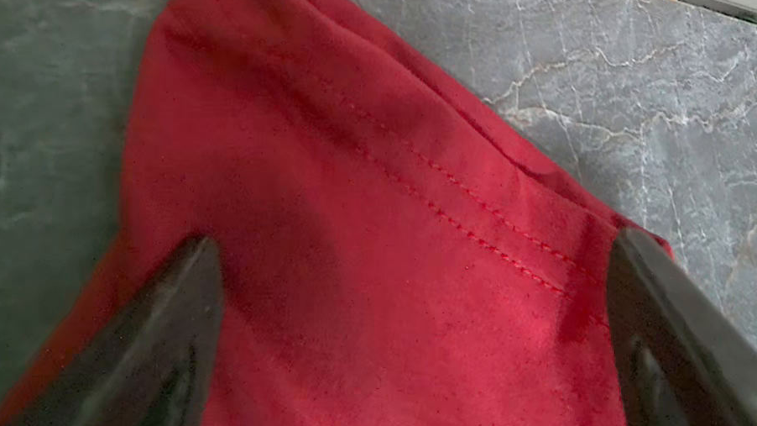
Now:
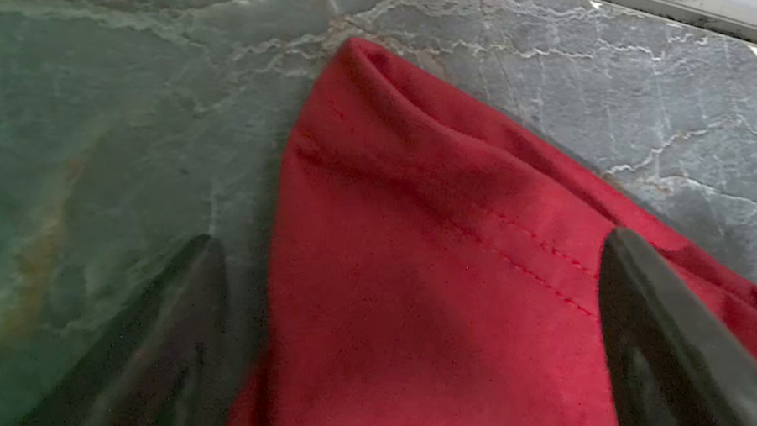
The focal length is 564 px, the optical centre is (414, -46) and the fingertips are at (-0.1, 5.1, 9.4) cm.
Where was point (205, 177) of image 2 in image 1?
out of view
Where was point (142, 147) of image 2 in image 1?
out of view
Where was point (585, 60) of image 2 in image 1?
out of view
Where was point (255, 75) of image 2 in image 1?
[60, 9]
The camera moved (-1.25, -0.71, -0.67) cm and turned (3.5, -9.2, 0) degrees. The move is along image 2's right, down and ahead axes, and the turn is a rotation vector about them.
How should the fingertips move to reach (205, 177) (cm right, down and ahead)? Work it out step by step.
In image 1: out of view, so can't triangulate
Depth ≈ 10.0 cm
Right of the camera ≈ -3.7 cm
Down from the camera ≈ 3.7 cm
From the fingertips = (right, down, depth) - fingertips = (-3.7, 3.7, 10.0) - (-0.1, 5.1, 9.4) = (-3.6, -1.4, 0.6) cm
If I closed now, would that point be between the fingertips? maybe
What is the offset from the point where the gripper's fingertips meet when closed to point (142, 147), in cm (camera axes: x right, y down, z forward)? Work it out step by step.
In image 1: out of view, so can't triangulate
Depth ≈ 9.7 cm
Right of the camera ≈ -4.7 cm
Down from the camera ≈ 3.1 cm
From the fingertips = (right, down, depth) - fingertips = (-4.7, 3.1, 9.7) - (-0.1, 5.1, 9.4) = (-4.6, -2.0, 0.3) cm
If I closed now, would that point be between the fingertips? maybe
